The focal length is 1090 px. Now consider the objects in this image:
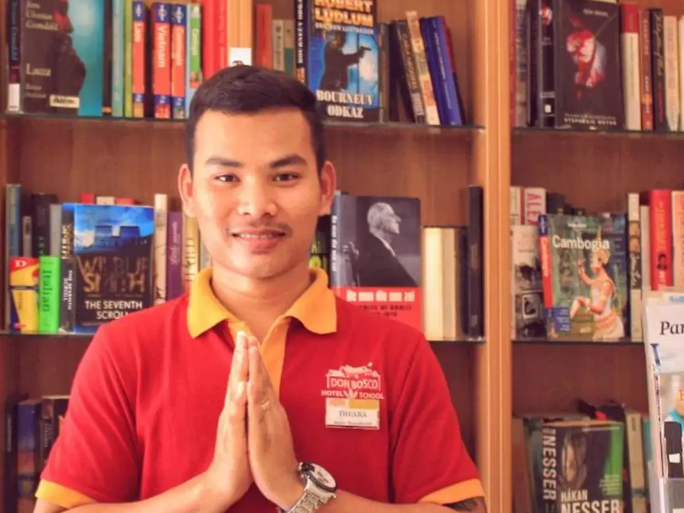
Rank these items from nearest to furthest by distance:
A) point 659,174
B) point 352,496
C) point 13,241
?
point 352,496, point 13,241, point 659,174

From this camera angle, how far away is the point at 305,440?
1523mm

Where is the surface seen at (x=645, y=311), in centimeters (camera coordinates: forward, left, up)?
(138, -36, -6)

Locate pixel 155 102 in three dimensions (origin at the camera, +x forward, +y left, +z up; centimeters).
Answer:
(247, 43, 35)

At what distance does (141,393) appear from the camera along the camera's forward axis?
4.98 ft

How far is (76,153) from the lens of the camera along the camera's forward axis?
263 centimetres

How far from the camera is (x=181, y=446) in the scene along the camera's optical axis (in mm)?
1497

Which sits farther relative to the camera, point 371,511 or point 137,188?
point 137,188

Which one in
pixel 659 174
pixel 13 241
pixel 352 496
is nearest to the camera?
pixel 352 496

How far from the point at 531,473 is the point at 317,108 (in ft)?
4.13

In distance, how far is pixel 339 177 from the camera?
2703mm

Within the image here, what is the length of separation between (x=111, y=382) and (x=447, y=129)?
51.4 inches

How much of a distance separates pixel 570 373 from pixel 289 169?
151cm

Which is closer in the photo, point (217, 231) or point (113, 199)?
point (217, 231)

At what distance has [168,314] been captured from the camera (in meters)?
1.59

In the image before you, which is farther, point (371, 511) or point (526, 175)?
point (526, 175)

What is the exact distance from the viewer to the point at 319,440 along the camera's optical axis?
1527 millimetres

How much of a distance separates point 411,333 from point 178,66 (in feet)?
3.53

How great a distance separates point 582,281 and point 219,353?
1.27 meters

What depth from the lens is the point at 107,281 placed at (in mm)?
2409

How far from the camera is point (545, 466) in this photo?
2.55 metres

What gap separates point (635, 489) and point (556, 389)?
0.31 metres

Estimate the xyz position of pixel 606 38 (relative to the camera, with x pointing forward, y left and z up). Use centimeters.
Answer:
(262, -61, 51)
